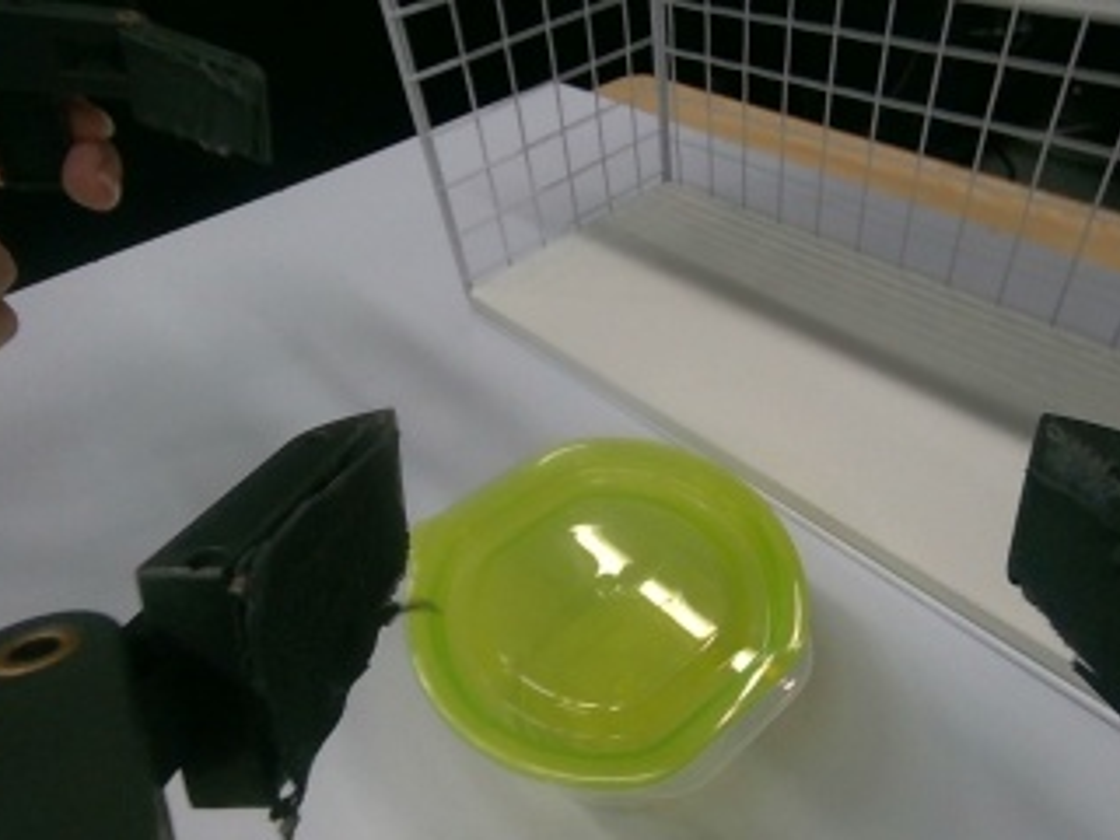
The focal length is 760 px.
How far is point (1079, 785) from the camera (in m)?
0.213
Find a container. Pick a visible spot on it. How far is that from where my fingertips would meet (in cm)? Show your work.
Where the fingertips would meet: at (691, 478), depth ≈ 11.2 cm
Container: at (610, 614), depth ≈ 21.3 cm
Forward = object depth - fingertip depth = 21.3 - 11.2 = 10.1 cm
Right of the fingertips ≈ -1.4 cm
Down from the fingertips ≈ 4.6 cm
Straight-line distance = √(forward² + right² + down²) = √(10.1² + (-1.4)² + 4.6²) = 11.2 cm
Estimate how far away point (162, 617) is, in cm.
6.4
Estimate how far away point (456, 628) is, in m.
0.200
